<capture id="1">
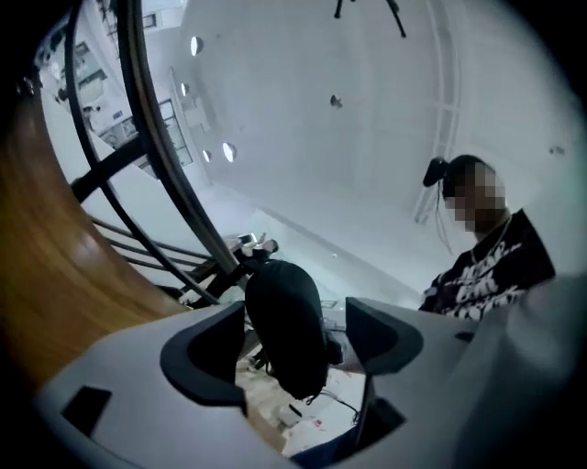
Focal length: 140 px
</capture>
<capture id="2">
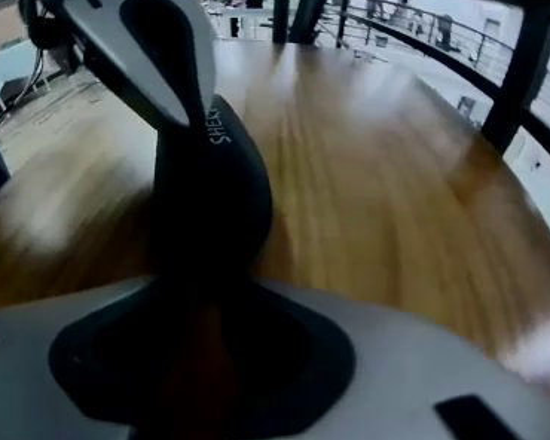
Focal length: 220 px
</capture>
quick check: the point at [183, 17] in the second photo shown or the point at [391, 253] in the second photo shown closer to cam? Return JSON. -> {"answer": "point at [183, 17] in the second photo shown"}
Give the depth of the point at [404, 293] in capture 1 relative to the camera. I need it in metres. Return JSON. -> {"answer_m": 1.42}
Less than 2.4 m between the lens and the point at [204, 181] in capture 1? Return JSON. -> {"answer": false}
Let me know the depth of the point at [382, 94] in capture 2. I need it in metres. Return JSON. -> {"answer_m": 0.35}
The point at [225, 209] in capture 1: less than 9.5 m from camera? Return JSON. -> {"answer": true}
